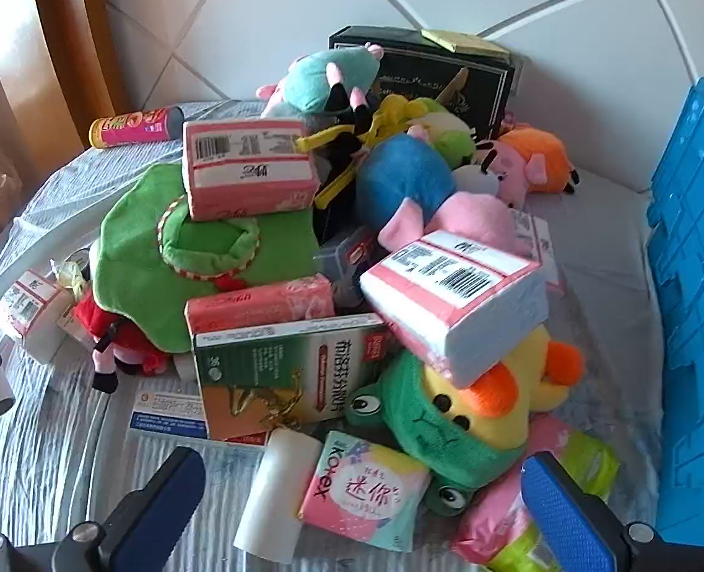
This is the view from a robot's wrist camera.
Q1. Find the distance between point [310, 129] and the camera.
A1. I'd say 0.379 meters.

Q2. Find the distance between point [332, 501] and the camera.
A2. I'd say 0.237 meters.

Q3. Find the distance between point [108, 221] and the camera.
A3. I'd say 0.317 meters.

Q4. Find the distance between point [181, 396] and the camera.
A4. I'd say 0.310 meters.

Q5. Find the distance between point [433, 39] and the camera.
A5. I'd say 0.497 meters.

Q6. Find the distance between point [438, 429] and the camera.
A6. I'd say 0.238 meters.

